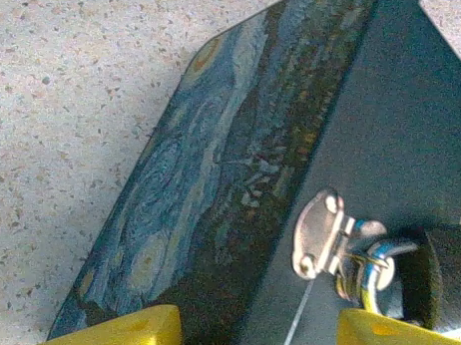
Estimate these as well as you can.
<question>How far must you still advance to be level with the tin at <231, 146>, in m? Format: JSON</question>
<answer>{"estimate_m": 0.050}</answer>
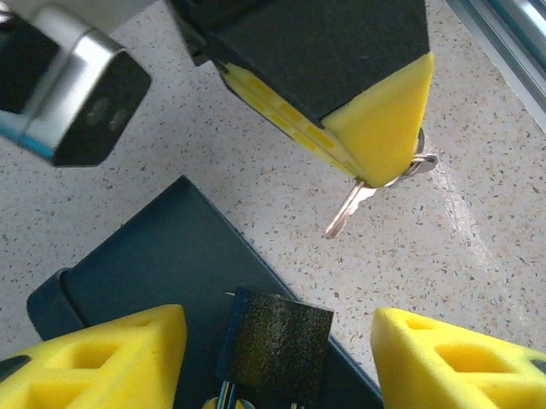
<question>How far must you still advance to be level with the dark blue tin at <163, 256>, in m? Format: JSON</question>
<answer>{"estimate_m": 0.033}</answer>
